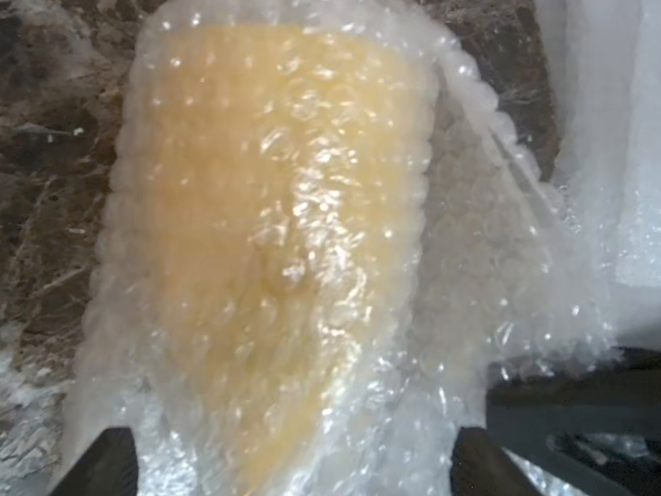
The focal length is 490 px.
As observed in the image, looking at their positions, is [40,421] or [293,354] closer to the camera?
[293,354]

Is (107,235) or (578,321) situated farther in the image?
(107,235)

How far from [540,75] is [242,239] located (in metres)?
0.255

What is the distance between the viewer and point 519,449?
0.468 ft

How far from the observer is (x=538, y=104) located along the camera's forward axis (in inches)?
11.94

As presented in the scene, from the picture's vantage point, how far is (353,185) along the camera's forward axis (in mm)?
134

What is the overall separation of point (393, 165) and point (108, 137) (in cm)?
10.2

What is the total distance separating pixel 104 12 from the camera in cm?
16.5

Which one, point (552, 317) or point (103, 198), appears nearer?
point (552, 317)

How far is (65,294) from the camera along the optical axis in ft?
0.533

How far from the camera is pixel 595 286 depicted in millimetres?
137

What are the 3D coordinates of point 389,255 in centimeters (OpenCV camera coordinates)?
(1.6, 0.1, 14.1)

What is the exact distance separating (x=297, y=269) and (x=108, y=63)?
4.16 inches

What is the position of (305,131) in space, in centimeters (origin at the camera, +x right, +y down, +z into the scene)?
(-0.7, -2.9, 12.8)

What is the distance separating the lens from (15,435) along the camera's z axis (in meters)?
0.156

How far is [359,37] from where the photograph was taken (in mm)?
135

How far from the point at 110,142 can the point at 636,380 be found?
0.167 m

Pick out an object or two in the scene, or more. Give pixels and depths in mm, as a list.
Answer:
- amber goblet (267, 162): 126 mm
